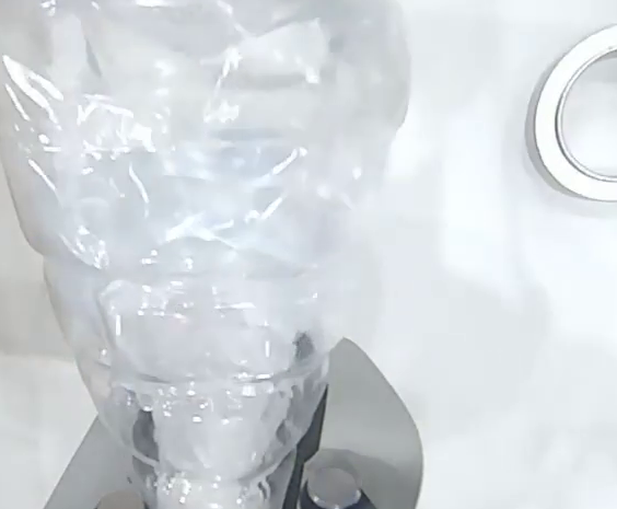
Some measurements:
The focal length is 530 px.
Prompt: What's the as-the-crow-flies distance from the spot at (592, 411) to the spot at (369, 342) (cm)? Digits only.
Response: 8.5

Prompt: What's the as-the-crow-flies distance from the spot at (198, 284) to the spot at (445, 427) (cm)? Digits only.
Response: 16.6

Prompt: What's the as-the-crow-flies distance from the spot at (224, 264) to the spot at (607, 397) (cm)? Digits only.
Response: 18.0

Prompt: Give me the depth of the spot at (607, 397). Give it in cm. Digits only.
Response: 19.9

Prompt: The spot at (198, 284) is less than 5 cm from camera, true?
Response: no

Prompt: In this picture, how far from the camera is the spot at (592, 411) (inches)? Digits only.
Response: 7.9

